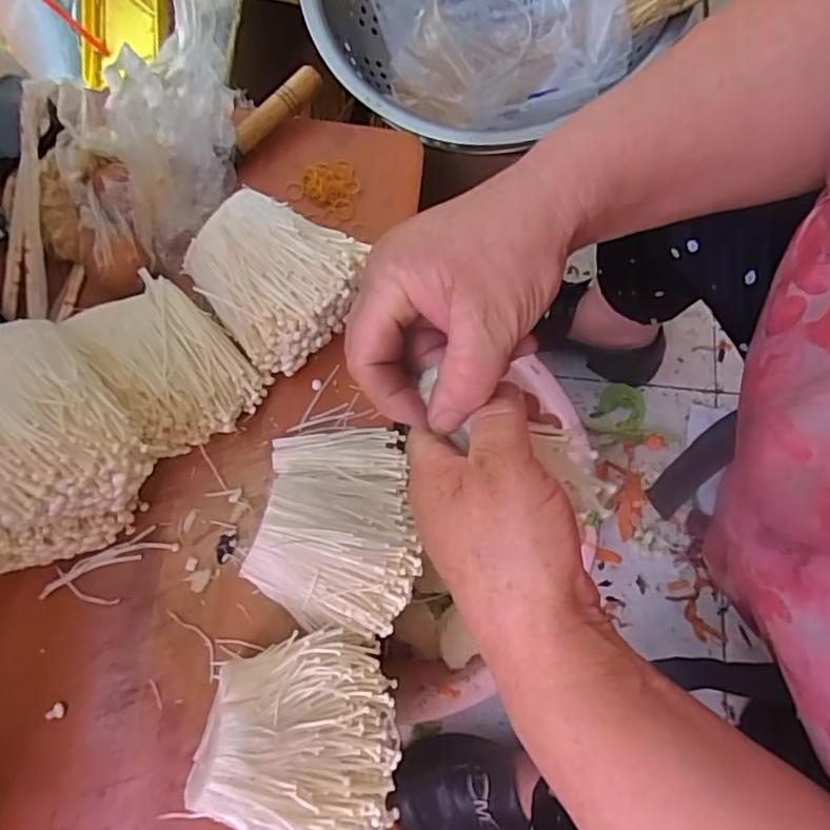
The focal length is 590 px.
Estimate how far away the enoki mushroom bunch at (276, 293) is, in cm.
44.4
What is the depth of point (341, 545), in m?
0.381
